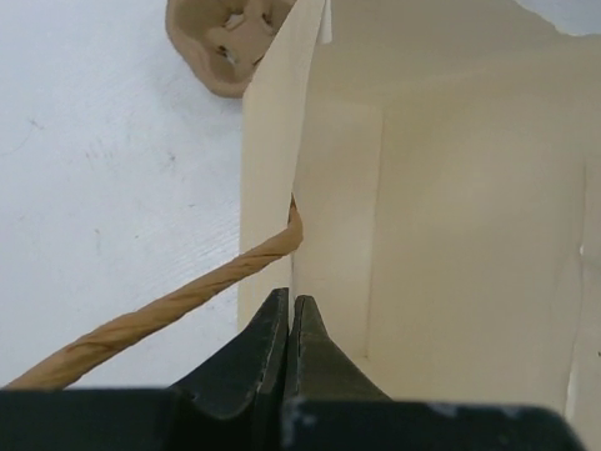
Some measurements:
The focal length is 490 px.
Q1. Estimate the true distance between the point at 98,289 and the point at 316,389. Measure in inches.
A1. approx 16.3 in

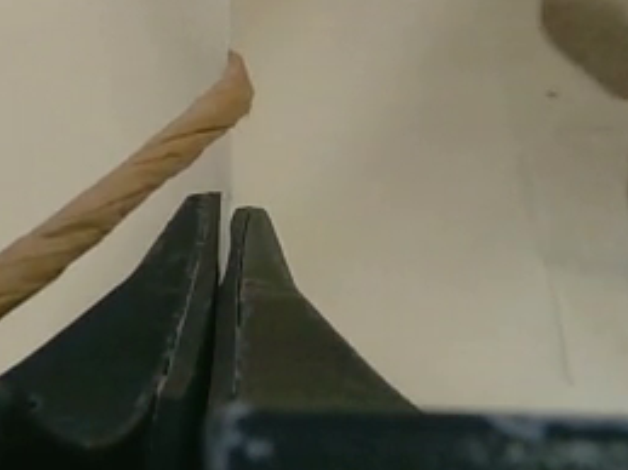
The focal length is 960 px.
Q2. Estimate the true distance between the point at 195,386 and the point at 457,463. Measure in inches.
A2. approx 2.0 in

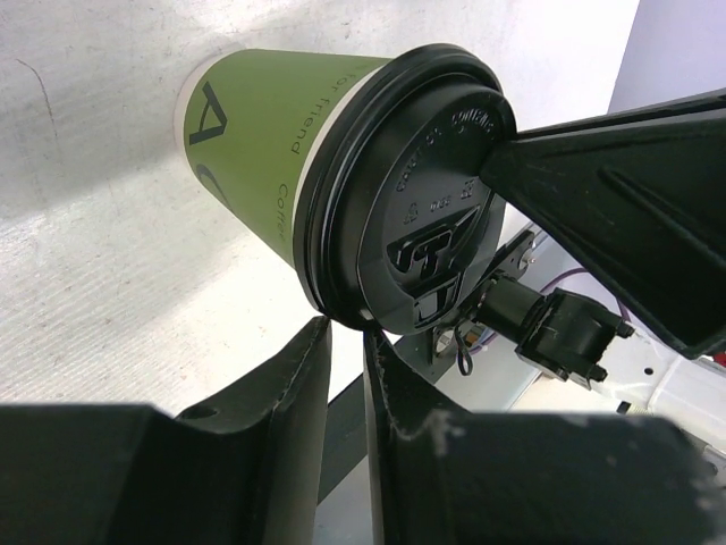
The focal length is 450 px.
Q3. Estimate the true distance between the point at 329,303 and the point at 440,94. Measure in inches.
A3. approx 2.5 in

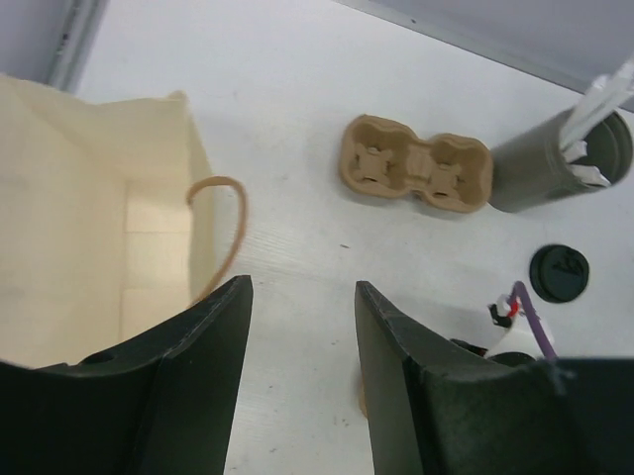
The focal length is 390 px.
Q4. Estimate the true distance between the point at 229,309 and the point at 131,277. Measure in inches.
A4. approx 16.8 in

